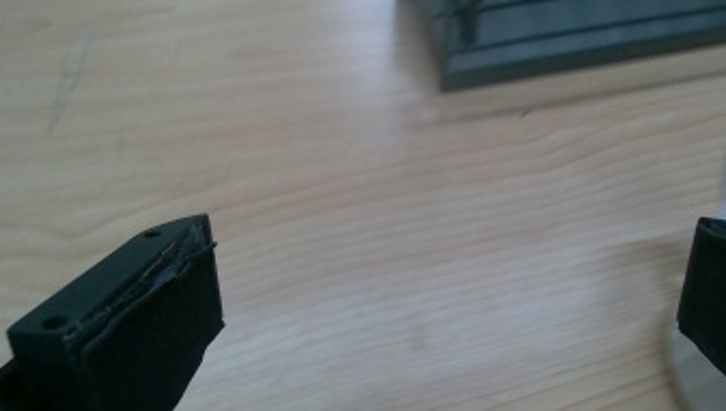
The basket located at column 610, row 20 is less than 14 cm from camera, true? Reply YES or NO.
NO
In this photo, does the spot at pixel column 31, row 89 lie less than 20 cm from the point the shot was taken from? Reply YES or NO.
NO
20 cm: is the spot at pixel column 67, row 29 farther than that from the camera? Reply YES or NO.
YES
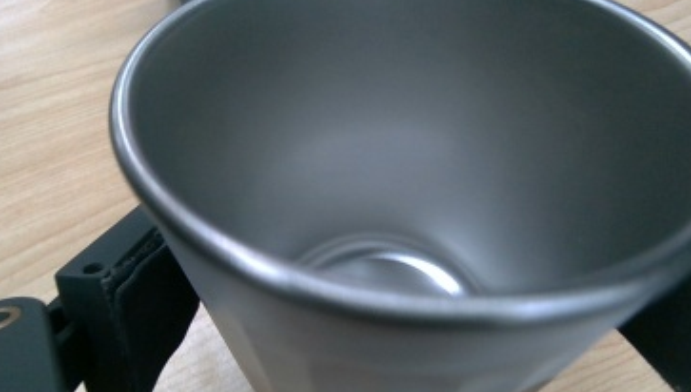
The spot at pixel column 433, row 250 is less than 20 cm from camera, true? Reply YES or NO.
YES
In this photo, does the cup located at column 419, row 160 lie less than 5 cm from the point the shot was taken from? Reply YES or NO.
NO
6 cm: is the spot at pixel column 324, row 44 farther than that from the camera? Reply YES or NO.
YES
